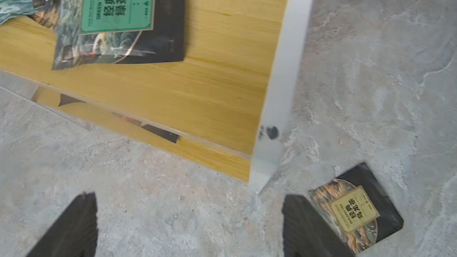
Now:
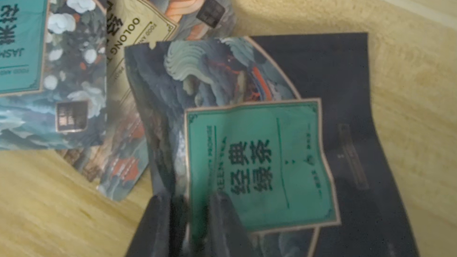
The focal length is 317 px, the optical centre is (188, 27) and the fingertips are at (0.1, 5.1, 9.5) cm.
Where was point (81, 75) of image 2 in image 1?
out of view
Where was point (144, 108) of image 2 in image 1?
out of view
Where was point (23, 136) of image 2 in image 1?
[19, 13]
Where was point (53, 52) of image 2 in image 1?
out of view
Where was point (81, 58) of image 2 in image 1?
out of view
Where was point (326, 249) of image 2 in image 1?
[143, 39]
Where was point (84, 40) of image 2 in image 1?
out of view
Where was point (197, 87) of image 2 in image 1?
out of view
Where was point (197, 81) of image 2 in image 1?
out of view
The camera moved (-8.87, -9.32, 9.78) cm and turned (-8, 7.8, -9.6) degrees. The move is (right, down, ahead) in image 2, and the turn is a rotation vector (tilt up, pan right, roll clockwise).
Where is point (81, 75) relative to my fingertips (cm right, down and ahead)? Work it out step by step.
Match in image 1: out of view, so can't triangulate
Depth by eye ≈ 10.8 cm
Right of the camera = (x − centre x) × depth ÷ focal length = (81 − 188) × 10.8 ÷ 317 = -3.6 cm
Down from the camera = (y − centre y) × depth ÷ focal length = (75 − 27) × 10.8 ÷ 317 = 1.6 cm
From the fingertips = (right, down, depth) − fingertips = (-3.6, 1.6, 10.8) − (0.1, 5.1, 9.5) = (-3.7, -3.5, 1.3) cm
Is that point where the fingertips would close? no
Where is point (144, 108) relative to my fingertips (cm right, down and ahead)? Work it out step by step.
Match in image 1: out of view, so can't triangulate
Depth by eye ≈ 10.3 cm
Right of the camera = (x − centre x) × depth ÷ focal length = (144 − 188) × 10.3 ÷ 317 = -1.4 cm
Down from the camera = (y − centre y) × depth ÷ focal length = (108 − 27) × 10.3 ÷ 317 = 2.6 cm
From the fingertips = (right, down, depth) − fingertips = (-1.4, 2.6, 10.3) − (0.1, 5.1, 9.5) = (-1.5, -2.5, 0.8) cm
Is that point where the fingertips would close? no
